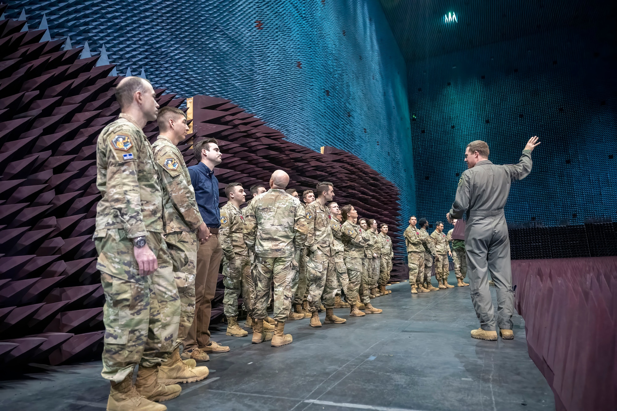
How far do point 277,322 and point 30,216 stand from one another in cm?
182

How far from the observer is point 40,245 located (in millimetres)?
2432

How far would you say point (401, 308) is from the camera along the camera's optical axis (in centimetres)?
447

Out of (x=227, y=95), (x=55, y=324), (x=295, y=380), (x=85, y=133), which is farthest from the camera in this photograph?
(x=227, y=95)

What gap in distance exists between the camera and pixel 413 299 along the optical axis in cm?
535

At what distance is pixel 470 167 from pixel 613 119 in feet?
42.7

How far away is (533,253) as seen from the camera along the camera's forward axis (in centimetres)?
968

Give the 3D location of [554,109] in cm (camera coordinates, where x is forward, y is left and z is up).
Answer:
(1276, -868, 339)

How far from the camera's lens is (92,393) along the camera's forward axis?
5.73 feet

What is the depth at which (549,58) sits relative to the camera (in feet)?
42.7

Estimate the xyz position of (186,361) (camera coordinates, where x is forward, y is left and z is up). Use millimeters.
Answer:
(2045, 688, -883)

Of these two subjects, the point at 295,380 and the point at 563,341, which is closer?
the point at 563,341

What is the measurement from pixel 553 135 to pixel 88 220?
14.5 metres

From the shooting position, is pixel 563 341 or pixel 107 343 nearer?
pixel 563 341

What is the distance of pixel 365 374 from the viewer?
6.05 ft

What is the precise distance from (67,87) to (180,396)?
245cm

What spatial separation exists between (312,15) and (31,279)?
296 inches

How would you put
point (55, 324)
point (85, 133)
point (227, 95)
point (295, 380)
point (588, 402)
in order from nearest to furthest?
point (588, 402) < point (295, 380) < point (55, 324) < point (85, 133) < point (227, 95)

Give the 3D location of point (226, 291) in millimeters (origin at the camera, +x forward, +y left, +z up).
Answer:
(3414, 776, -807)

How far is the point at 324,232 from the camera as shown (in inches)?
141

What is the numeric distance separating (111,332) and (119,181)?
591mm

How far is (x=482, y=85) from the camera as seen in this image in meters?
13.9

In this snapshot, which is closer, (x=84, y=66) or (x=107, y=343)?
(x=107, y=343)
